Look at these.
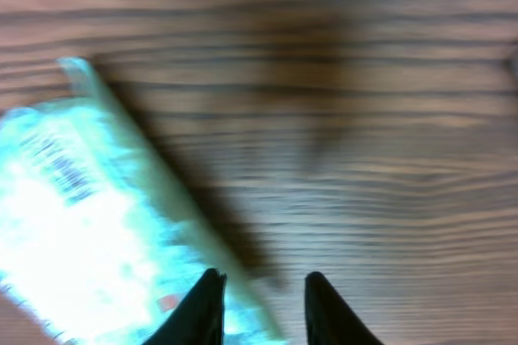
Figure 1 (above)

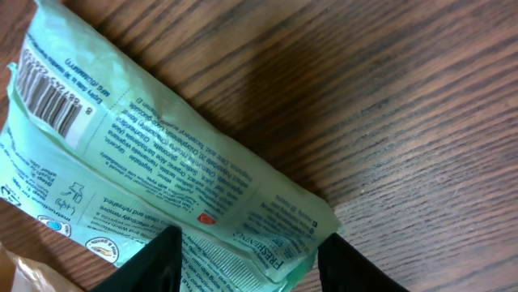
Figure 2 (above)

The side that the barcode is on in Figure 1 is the left.
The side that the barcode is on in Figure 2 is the left.
